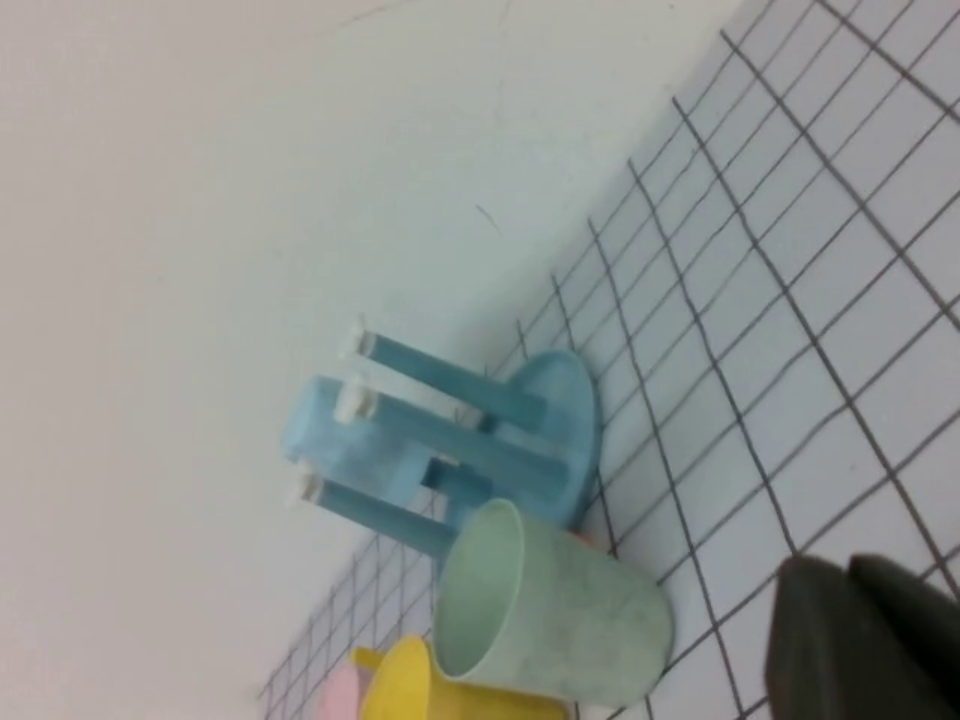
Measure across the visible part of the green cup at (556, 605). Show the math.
True size ≈ 9.9 cm
Endpoints: (438, 582), (674, 628)
Apparent size = sqrt((674 - 438)^2 + (628 - 582)^2) = 240 px
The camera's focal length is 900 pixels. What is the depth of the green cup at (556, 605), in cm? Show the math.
Depth = focal length * true size / apparent size = 900 * 9.9 / 240 = 37.1 cm
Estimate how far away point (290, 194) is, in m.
0.577
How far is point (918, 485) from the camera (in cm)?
29.8
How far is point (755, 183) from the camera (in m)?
0.450
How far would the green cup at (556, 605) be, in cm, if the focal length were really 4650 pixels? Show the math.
Depth = focal length * true size / apparent size = 4650 * 9.9 / 240 = 191.8 cm
